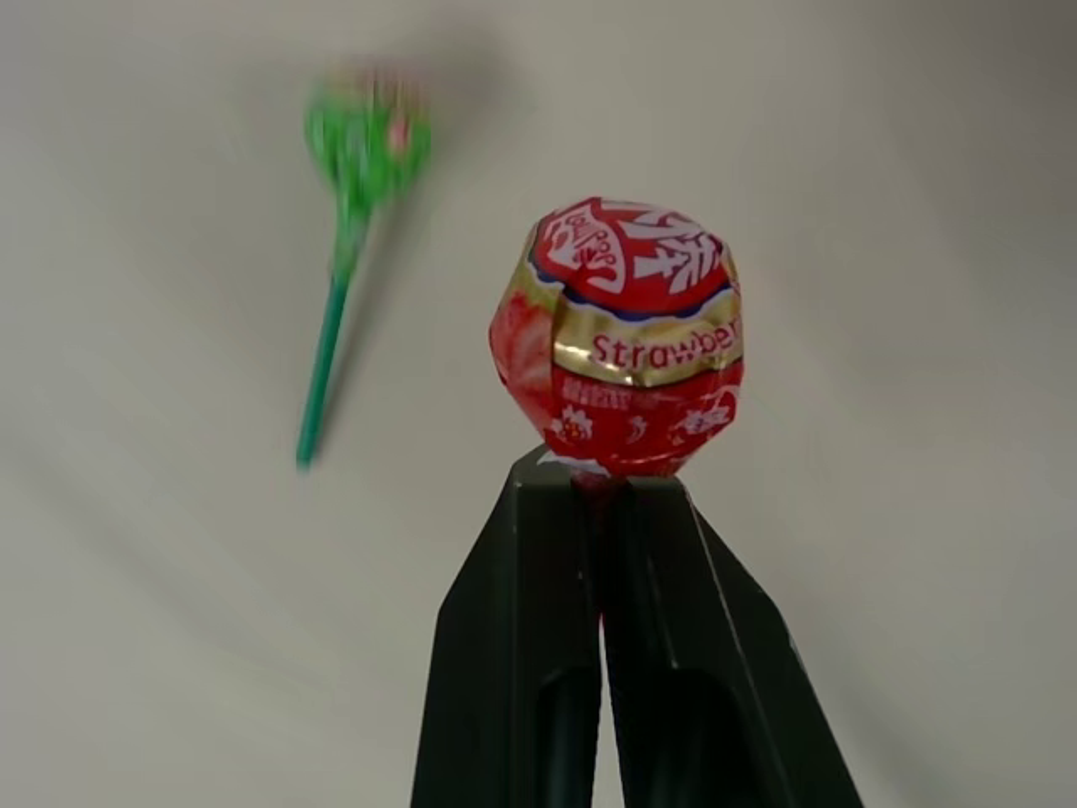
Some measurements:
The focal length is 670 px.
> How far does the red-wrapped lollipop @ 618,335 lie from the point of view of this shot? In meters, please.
0.070 m
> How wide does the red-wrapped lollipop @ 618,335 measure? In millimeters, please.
29 mm
